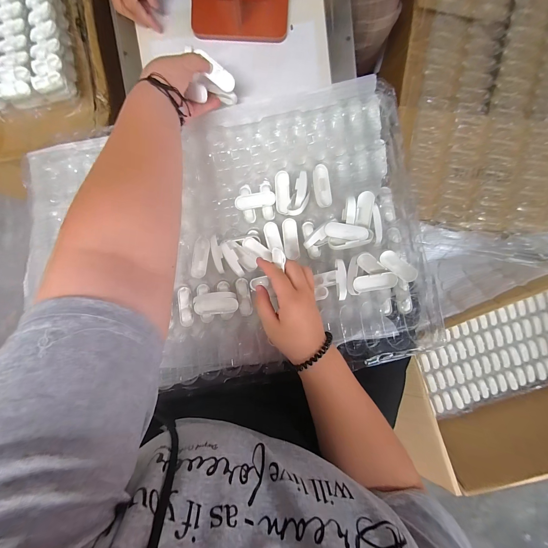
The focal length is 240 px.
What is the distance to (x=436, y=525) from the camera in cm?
25.1

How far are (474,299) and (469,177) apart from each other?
0.28 meters

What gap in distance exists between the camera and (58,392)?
13.8 cm

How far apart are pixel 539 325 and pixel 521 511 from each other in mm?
1048

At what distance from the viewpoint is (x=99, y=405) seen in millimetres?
146

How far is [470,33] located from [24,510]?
0.84 metres

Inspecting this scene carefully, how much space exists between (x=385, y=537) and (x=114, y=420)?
24.0cm

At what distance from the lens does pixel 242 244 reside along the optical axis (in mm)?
387

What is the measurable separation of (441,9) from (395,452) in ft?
2.59

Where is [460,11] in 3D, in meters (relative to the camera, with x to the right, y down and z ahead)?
(0.363, -0.510, 0.466)

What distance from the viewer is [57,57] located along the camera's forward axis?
437mm

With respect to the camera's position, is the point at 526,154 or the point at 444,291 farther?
the point at 444,291

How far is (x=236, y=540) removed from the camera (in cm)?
17.6

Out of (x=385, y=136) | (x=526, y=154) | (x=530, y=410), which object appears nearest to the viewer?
(x=385, y=136)

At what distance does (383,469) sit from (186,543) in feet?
0.85

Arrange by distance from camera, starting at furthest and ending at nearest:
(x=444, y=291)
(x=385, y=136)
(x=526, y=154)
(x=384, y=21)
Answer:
(x=444, y=291) → (x=526, y=154) → (x=384, y=21) → (x=385, y=136)

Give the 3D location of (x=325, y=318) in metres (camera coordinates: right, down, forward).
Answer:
(0.086, 0.073, 0.397)

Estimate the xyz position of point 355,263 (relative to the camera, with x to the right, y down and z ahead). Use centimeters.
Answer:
(12.4, -1.6, 36.4)

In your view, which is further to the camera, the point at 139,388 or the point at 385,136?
the point at 385,136

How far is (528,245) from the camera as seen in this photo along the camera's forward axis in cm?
50.2

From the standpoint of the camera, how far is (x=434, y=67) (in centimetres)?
47.2

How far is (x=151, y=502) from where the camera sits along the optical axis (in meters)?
0.16

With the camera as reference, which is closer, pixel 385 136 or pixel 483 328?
pixel 385 136
